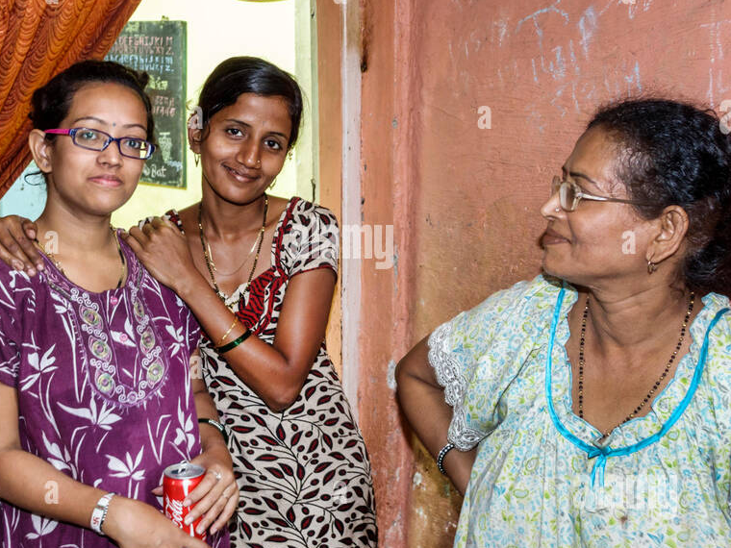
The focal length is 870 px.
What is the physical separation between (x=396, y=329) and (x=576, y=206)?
1.36 m

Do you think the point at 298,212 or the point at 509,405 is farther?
the point at 298,212

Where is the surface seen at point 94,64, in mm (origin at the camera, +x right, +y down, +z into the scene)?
(-683, -527, 2188)

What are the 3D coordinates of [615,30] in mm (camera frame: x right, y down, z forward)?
(633, -619, 2244)

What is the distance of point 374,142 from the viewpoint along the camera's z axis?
3051 mm

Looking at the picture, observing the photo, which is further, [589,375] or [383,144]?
[383,144]

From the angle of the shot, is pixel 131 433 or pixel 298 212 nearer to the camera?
pixel 131 433

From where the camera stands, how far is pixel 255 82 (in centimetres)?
259

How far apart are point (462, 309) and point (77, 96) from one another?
1.36 meters

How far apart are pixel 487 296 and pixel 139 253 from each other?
1098 mm

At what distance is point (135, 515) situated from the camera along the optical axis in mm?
2010

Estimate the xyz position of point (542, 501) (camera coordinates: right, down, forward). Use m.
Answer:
(0.38, 0.48, 1.86)

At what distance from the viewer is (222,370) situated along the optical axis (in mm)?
2553

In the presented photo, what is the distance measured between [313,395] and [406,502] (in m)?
0.73

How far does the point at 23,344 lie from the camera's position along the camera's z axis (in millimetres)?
2021

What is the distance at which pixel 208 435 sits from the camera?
233cm

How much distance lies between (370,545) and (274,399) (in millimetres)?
585

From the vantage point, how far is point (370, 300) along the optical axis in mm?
3122

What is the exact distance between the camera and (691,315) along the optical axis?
1844 mm

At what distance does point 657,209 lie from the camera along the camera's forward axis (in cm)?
177

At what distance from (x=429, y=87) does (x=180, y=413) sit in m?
1.38
